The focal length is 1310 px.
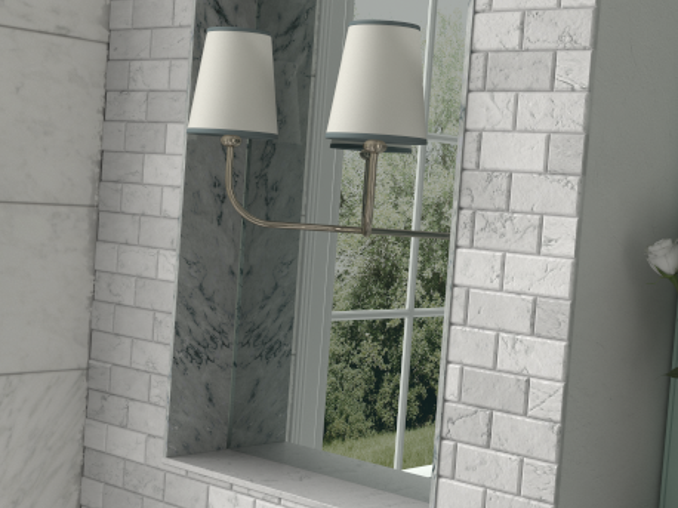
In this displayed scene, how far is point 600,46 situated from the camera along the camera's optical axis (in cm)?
214

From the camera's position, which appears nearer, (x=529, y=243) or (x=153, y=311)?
(x=529, y=243)

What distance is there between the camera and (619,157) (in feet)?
7.26

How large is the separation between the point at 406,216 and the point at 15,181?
83cm

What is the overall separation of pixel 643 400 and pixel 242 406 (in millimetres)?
912

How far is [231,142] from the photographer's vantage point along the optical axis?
101 inches

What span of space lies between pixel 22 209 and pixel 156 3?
523 millimetres

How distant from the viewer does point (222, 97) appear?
8.23ft

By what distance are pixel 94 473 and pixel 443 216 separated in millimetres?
1014

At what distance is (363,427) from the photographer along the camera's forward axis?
104 inches

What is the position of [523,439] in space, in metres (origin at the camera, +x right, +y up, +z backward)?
(0.30, -0.31, -2.19)

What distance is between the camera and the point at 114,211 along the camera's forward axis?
2.88 metres

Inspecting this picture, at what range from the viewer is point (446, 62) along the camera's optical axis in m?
2.52

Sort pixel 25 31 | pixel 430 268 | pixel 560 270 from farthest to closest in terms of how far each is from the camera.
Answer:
pixel 25 31
pixel 430 268
pixel 560 270

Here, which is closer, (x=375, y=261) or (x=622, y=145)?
(x=622, y=145)

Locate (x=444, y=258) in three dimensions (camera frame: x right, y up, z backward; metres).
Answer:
(0.20, -0.01, -2.52)

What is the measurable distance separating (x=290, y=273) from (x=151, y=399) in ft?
1.32

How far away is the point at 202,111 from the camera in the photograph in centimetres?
252

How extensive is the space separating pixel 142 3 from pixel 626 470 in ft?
4.57

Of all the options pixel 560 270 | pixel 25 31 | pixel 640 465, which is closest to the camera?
pixel 560 270

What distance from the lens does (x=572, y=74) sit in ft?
7.01

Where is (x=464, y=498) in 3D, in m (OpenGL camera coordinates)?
(0.21, -0.42, -2.27)

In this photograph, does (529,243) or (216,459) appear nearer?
(529,243)
